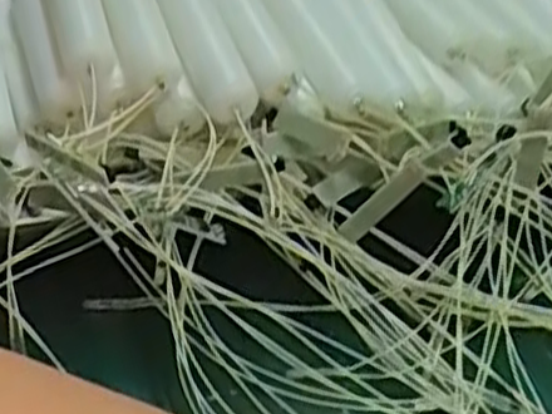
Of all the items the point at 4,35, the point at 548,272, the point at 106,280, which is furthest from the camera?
the point at 4,35

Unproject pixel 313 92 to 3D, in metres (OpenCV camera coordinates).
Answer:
(0.013, -0.042, 0.346)

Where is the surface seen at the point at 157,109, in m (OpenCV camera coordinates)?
(-0.041, -0.033, 0.322)

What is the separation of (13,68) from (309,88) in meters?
0.133

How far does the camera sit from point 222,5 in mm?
367

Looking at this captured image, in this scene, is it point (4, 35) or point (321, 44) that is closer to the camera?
point (321, 44)

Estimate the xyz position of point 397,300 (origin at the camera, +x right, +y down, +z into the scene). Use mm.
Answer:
(43, 33, 338)

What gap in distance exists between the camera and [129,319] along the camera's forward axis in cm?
33.7

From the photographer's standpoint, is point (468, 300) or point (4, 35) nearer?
point (468, 300)

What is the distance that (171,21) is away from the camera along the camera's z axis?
351 mm

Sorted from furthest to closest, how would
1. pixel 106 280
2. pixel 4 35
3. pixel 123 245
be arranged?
pixel 4 35 > pixel 106 280 > pixel 123 245

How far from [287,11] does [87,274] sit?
0.138 meters

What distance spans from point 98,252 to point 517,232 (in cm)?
15.2

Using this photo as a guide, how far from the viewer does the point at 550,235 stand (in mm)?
355

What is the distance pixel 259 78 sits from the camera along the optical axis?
329 millimetres

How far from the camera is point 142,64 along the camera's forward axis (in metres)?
0.323

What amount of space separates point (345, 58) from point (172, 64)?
73mm

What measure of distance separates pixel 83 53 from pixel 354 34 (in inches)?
4.43

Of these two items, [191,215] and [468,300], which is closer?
[191,215]

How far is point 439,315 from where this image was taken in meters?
0.339

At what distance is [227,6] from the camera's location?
0.367m

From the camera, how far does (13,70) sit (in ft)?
1.290

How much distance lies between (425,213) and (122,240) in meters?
0.128
